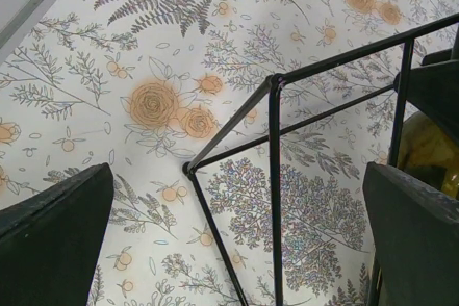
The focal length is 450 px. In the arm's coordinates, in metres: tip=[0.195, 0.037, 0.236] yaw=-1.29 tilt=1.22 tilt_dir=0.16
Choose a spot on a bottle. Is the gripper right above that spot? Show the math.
Bottle: at (432, 159)
Where the gripper would land: (149, 227)
Gap right in the picture: about 0.142 m
Gap up in the picture: about 0.031 m
Picture right, in the arm's axes = (cos(yaw), sin(yaw)) = (cos(-1.29), sin(-1.29)) = (0.277, -0.961)
Picture up, in the arm's axes = (-sin(yaw), cos(yaw)) = (0.961, 0.277)
Move = gap right * picture right + gap up * picture up = 0.142 * (0.277, -0.961) + 0.031 * (0.961, 0.277) = (0.069, -0.128) m
Goal = tip + move = (0.195, 0.037) + (0.069, -0.128) = (0.264, -0.091) m
Length of the move = sqrt(0.069^2 + (-0.128)^2) = 0.145 m
Lined up (within 0.02 m)? 0.145 >= 0.02, so no
